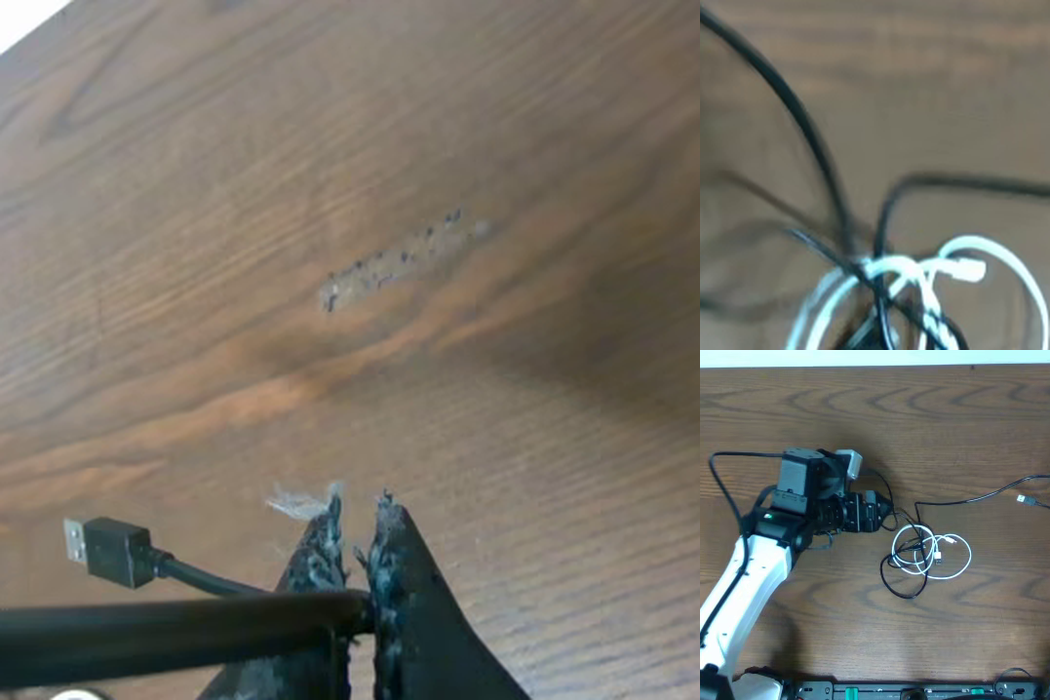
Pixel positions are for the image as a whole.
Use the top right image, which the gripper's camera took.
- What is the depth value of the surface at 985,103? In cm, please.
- About 33.4 cm from the camera.
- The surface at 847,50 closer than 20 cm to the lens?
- No.
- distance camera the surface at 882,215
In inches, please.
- It's roughly 11.2 in from the lens.
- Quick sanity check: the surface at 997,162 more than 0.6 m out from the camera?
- No.
